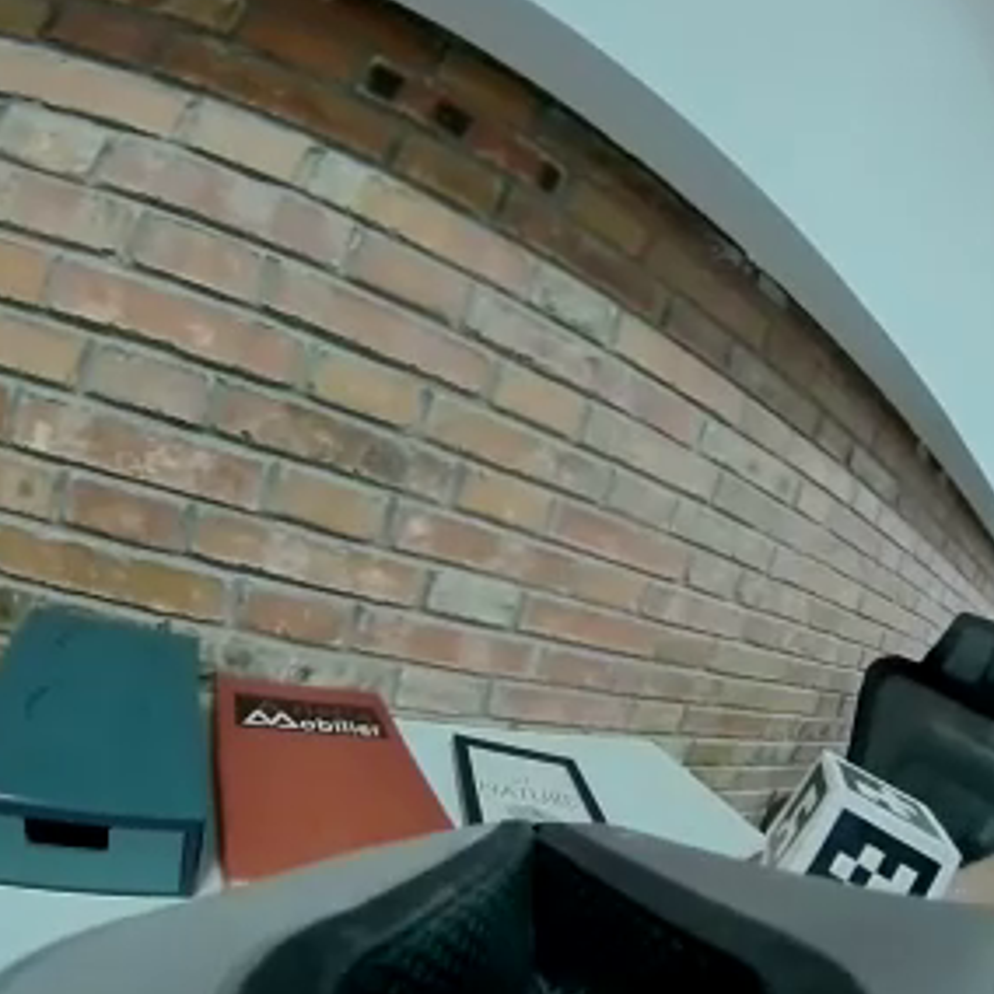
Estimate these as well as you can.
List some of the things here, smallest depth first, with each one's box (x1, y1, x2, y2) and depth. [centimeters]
- red book: [214, 672, 452, 882]; 37.2 cm
- black framed sign: [452, 735, 606, 826]; 51.7 cm

